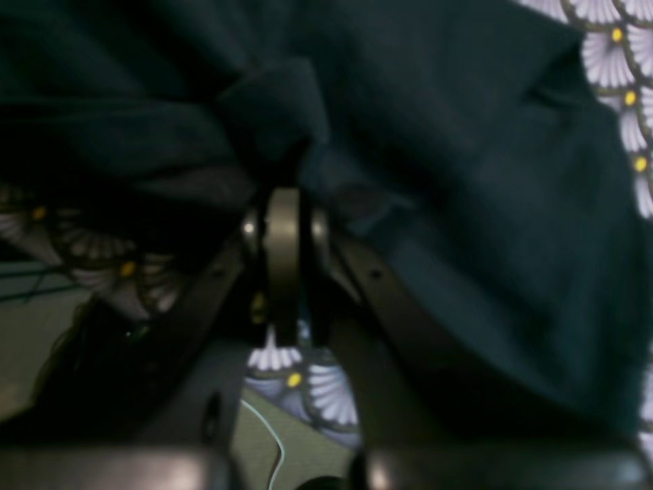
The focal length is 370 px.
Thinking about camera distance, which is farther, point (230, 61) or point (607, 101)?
point (607, 101)

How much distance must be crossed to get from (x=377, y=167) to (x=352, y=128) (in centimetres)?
1.7

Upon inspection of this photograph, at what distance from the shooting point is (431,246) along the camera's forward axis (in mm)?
142

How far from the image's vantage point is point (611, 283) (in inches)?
5.96

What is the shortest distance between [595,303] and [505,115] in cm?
7.9

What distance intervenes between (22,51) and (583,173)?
210 millimetres

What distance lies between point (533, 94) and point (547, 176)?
0.03m

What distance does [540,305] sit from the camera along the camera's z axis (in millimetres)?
143

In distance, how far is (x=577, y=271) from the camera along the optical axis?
0.481ft

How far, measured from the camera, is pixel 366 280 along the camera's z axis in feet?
0.27

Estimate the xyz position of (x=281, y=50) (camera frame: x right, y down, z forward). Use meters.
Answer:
(-0.016, -0.070, 0.133)

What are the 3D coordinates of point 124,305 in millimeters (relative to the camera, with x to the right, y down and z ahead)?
(-75, 23, 133)

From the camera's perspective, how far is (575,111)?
15.2 centimetres

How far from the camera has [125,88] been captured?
125mm

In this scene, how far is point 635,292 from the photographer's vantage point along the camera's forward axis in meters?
0.15

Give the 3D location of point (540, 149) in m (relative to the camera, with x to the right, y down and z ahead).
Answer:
(0.081, -0.036, 0.148)

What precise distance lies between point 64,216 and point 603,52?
0.744ft

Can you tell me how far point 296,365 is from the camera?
14.3 cm

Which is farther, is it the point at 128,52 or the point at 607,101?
the point at 607,101

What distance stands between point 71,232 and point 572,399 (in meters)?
0.20
